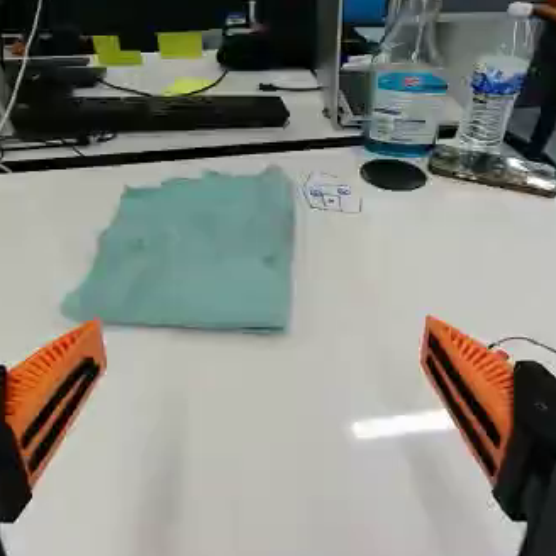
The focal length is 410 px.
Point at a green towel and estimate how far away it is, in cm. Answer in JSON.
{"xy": [195, 256], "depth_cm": 41.1}
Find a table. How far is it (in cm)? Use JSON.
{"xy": [251, 497], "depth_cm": 24.4}
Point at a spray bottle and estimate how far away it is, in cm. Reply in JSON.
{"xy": [405, 73], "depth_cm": 54.3}
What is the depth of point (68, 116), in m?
0.647
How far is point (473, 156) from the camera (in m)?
0.589
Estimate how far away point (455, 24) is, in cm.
208.6
